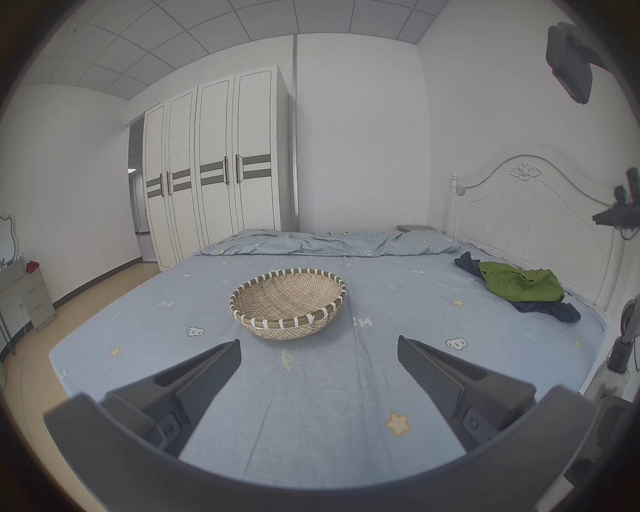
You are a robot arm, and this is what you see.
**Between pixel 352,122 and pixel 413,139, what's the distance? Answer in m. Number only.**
0.706

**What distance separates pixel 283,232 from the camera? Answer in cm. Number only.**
123.1

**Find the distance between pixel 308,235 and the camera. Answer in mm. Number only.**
1040

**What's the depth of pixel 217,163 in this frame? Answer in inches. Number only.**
48.8

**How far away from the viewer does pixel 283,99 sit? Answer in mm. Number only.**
1262

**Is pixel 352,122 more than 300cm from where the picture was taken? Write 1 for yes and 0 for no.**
0

